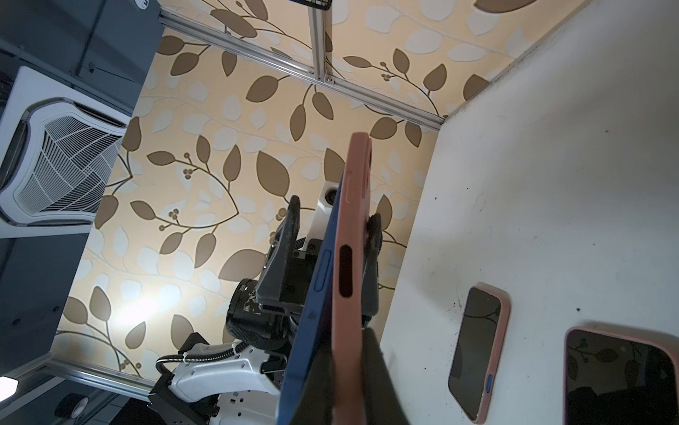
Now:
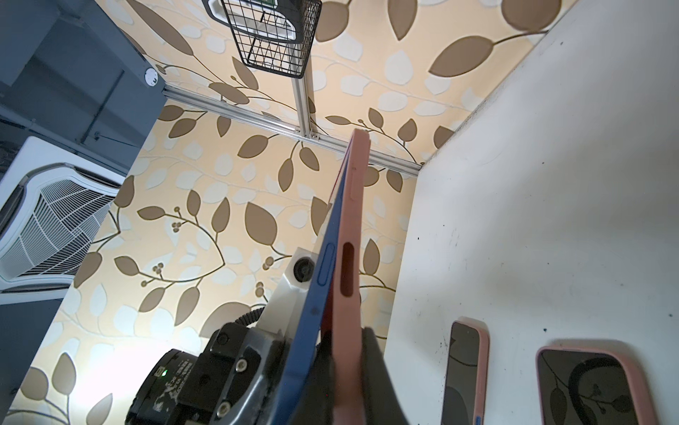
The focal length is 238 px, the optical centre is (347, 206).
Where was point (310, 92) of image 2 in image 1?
[328, 26]
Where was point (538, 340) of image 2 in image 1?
[569, 318]
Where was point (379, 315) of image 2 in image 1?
[388, 267]
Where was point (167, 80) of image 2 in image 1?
[163, 4]
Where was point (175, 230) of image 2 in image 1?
[187, 176]
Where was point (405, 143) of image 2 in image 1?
[430, 93]
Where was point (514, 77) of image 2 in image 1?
[582, 17]
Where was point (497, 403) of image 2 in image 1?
[511, 366]
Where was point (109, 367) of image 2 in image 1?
[139, 300]
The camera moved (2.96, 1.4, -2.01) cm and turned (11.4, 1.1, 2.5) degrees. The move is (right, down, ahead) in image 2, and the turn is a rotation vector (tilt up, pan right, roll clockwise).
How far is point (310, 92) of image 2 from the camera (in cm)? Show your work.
Match in image 1: (328, 26)
Lens distortion: small, but non-square pixels can throw off triangulation
Depth: about 66.5 cm
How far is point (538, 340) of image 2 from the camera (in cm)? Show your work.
Match in image 1: (569, 318)
Lens distortion: small, but non-square pixels can throw off triangulation
Depth: about 23.2 cm
